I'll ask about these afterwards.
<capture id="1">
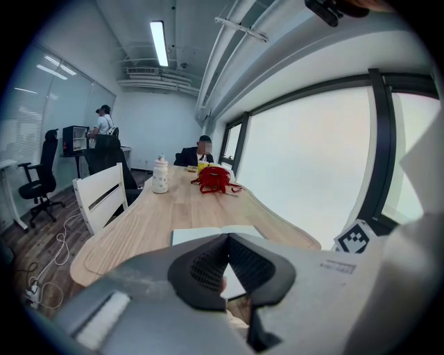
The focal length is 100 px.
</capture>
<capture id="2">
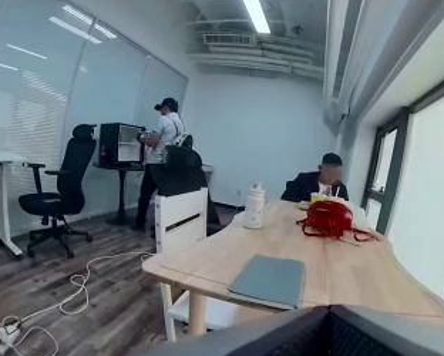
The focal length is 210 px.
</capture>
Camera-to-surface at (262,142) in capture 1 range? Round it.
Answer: About 1.3 meters.
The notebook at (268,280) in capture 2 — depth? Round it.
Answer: About 0.5 meters.
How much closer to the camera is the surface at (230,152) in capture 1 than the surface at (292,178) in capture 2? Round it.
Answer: 1.4 meters.
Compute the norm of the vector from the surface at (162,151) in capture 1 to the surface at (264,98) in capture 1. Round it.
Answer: About 3.0 meters.
